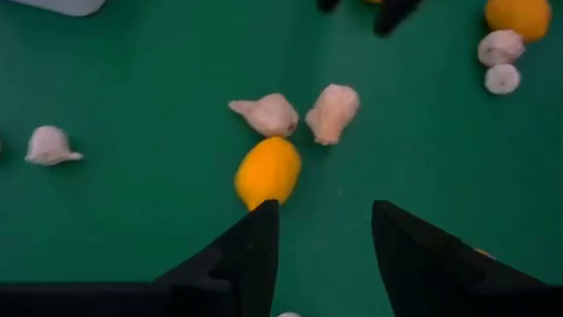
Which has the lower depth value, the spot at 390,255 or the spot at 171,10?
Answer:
spot at 390,255
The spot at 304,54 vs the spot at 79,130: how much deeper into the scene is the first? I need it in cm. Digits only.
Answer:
5.4
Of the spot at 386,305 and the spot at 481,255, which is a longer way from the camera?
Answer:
spot at 386,305
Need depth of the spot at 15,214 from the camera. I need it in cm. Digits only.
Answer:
29.5
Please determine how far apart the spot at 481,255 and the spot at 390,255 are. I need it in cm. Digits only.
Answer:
2.5
